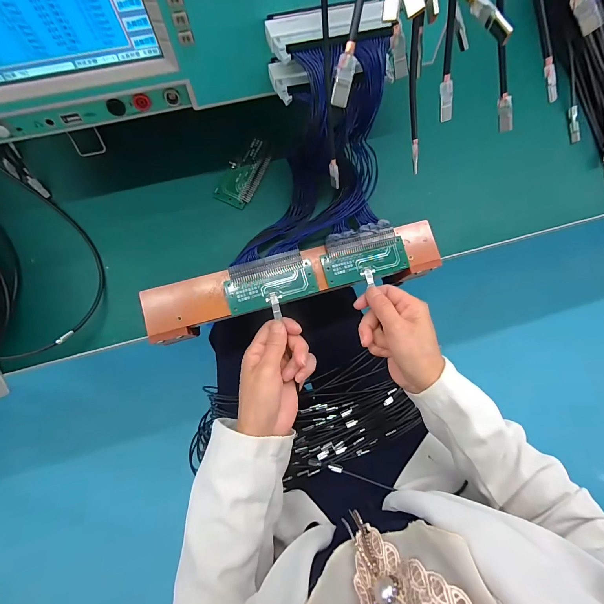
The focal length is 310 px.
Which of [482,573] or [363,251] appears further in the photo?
[363,251]

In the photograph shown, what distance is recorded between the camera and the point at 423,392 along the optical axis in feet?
0.992

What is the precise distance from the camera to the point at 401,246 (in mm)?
357

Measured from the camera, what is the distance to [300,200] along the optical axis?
35.6cm

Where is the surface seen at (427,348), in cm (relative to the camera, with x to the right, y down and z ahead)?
(12.2, 4.6, 30.0)

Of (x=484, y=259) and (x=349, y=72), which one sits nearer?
(x=349, y=72)

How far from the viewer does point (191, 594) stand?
0.896 feet

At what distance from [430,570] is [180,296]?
1.010 feet

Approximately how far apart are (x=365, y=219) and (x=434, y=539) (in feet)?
0.960

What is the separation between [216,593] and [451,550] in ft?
0.696

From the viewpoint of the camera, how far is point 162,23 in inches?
8.57

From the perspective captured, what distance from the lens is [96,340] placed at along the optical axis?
0.327 meters

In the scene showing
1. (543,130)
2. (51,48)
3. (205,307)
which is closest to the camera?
(51,48)

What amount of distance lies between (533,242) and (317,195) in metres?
1.601

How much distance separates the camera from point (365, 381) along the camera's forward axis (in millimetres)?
453

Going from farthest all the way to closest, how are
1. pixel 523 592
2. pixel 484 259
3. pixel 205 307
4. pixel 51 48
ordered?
pixel 484 259 > pixel 205 307 > pixel 51 48 > pixel 523 592

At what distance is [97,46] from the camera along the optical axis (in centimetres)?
22.4

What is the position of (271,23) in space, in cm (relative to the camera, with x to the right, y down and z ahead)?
(-2.3, -21.0, 23.1)

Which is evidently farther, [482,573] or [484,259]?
[484,259]

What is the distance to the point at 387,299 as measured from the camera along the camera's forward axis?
1.098 feet

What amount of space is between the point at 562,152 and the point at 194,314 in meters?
0.529

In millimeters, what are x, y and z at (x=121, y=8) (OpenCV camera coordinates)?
(-123, -201, 210)

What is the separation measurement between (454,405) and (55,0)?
1.425 ft
